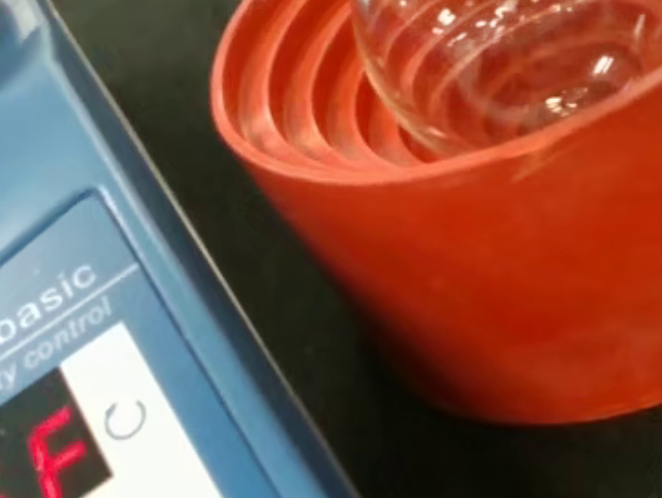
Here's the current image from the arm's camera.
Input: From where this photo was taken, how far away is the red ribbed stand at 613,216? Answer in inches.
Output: About 5.0 inches from the camera.
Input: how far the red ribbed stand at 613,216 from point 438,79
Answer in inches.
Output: The distance is about 1.6 inches.
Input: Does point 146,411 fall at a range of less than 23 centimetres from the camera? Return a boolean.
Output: true
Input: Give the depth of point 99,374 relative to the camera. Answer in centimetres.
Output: I'd estimate 12.4 centimetres.
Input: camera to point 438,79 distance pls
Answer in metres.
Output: Estimated at 0.158 metres.
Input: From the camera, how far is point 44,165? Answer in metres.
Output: Estimated at 0.145 metres.
